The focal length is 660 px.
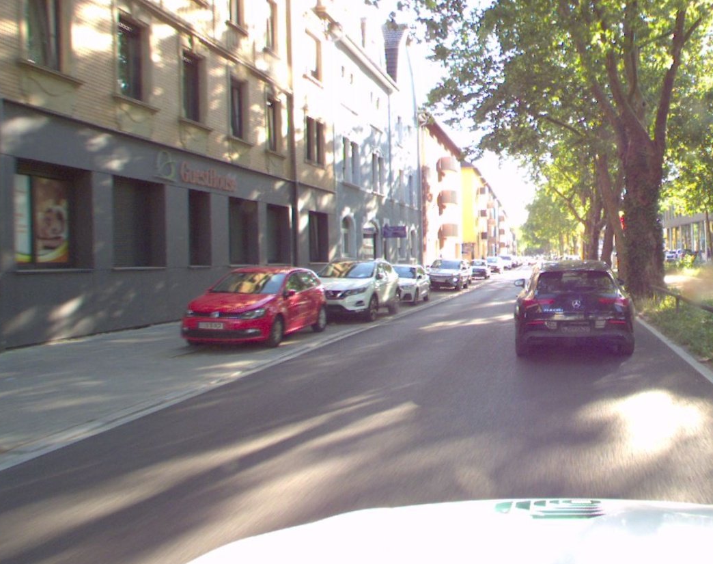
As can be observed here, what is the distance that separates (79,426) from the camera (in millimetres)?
7744

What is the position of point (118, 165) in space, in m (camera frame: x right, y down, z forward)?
(-4.79, -2.51, 16.07)

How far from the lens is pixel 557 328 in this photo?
26.9 feet

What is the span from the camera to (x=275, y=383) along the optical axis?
9408 mm

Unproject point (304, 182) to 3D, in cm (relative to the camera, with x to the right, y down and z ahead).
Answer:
(-163, -368, 2603)

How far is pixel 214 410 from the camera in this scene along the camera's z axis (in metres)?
7.94

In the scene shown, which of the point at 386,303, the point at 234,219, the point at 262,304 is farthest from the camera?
the point at 234,219

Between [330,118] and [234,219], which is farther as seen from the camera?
[330,118]

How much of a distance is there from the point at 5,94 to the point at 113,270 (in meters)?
4.02

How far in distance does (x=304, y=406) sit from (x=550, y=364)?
348 cm

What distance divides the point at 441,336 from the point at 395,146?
28382 millimetres

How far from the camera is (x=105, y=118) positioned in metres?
15.9

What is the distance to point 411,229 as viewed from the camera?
144 feet

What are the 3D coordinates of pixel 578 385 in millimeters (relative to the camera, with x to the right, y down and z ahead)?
(2572, 1202, 7369)

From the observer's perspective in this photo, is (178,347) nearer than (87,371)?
No

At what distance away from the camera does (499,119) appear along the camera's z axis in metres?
28.7

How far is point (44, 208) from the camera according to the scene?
48.9 feet

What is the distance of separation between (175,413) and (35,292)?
7019 mm

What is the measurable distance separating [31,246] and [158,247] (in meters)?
3.54

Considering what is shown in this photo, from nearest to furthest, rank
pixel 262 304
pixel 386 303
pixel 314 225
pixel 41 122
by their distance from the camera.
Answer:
pixel 262 304
pixel 41 122
pixel 386 303
pixel 314 225

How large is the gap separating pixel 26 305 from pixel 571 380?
10121mm

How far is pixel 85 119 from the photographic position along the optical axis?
15310 mm

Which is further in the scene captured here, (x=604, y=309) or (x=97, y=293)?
(x=97, y=293)
